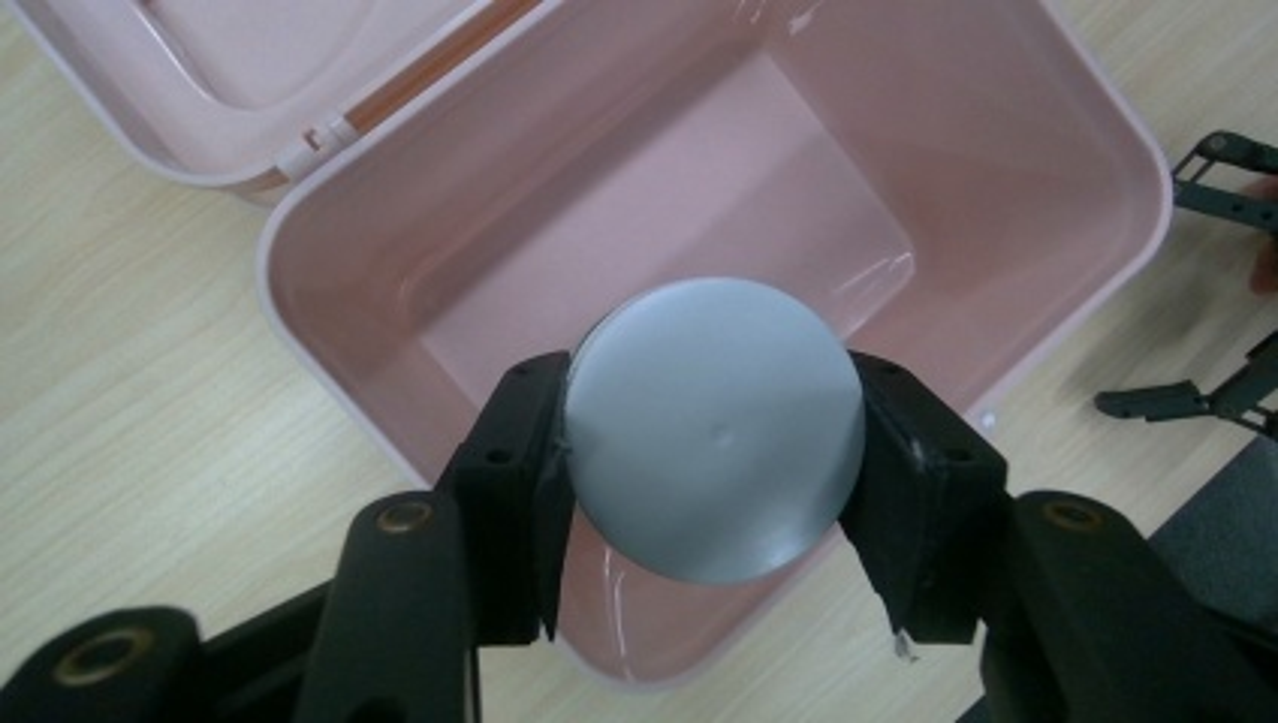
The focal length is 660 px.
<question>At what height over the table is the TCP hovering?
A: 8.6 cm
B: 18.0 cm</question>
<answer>B</answer>
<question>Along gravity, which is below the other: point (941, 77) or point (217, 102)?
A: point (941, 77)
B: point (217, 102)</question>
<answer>A</answer>
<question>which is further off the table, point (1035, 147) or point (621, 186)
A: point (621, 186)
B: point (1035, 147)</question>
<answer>B</answer>
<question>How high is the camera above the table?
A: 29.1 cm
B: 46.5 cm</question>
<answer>A</answer>
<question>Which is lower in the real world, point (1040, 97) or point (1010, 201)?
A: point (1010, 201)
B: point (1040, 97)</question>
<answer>A</answer>
